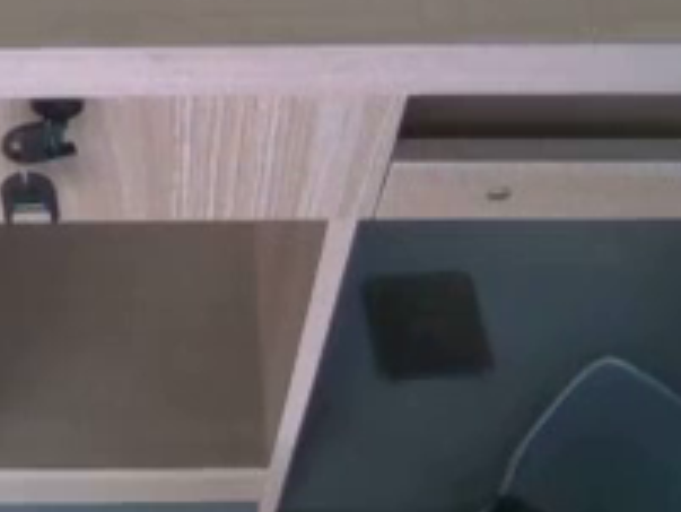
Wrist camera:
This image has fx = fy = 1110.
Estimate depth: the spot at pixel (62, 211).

51.0 centimetres

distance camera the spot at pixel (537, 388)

114.4 centimetres

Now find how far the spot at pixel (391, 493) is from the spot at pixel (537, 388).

18.5 centimetres

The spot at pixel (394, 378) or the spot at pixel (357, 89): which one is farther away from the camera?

The spot at pixel (394, 378)

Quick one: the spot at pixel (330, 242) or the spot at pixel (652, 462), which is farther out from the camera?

The spot at pixel (652, 462)

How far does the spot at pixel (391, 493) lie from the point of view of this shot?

106.9 centimetres

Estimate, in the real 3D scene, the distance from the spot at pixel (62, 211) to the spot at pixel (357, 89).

16.2 centimetres

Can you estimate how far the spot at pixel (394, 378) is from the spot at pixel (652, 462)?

24.8 centimetres

